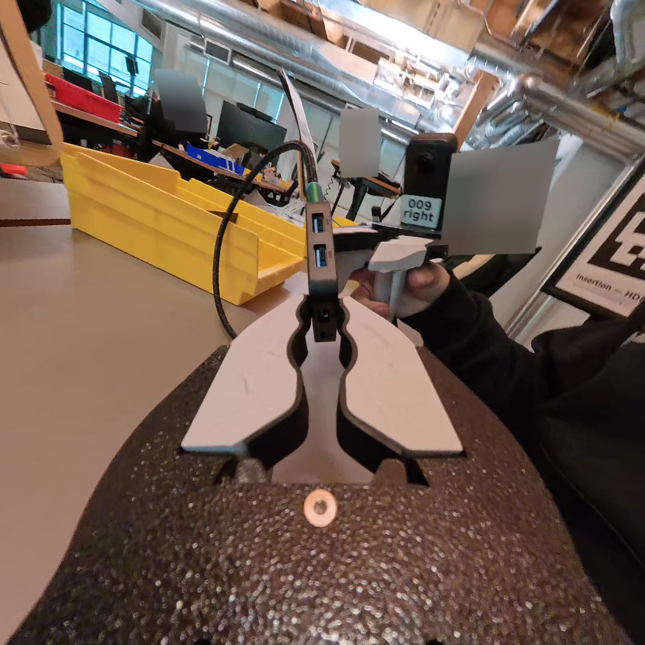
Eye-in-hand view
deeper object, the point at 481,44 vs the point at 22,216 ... the point at 481,44
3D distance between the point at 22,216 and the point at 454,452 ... 53.9cm
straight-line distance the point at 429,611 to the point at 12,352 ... 27.2cm
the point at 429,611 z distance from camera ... 3.8cm
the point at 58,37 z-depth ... 480.7cm
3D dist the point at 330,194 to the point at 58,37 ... 557.3cm
